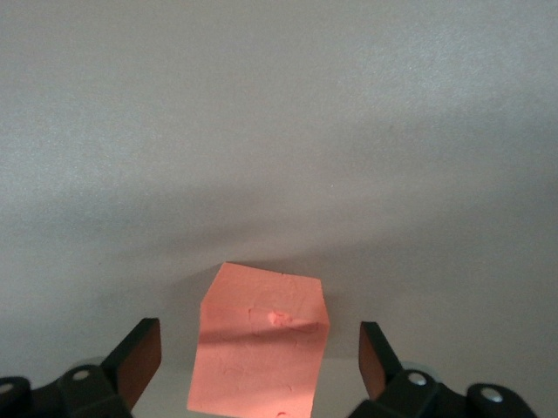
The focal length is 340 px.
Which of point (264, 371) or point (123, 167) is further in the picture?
point (123, 167)

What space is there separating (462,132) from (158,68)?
0.579ft

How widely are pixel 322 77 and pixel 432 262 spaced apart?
0.129m

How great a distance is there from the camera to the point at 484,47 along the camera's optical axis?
18.3 centimetres

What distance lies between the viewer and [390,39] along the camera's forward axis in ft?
0.601

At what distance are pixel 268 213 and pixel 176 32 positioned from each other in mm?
113

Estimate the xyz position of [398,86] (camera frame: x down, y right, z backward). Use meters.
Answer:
(-0.071, 0.065, -0.188)

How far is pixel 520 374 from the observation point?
222 mm

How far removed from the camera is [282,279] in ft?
0.660

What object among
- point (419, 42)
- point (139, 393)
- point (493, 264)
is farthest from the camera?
point (493, 264)

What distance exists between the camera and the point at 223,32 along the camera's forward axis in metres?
0.184

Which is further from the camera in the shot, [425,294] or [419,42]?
[425,294]

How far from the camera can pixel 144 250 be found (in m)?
0.210

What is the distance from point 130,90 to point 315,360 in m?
0.176

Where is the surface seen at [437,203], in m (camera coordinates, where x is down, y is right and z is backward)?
(-0.006, 0.093, -0.201)

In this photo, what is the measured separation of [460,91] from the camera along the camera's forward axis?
0.188 metres

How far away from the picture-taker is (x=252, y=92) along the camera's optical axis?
0.623 ft

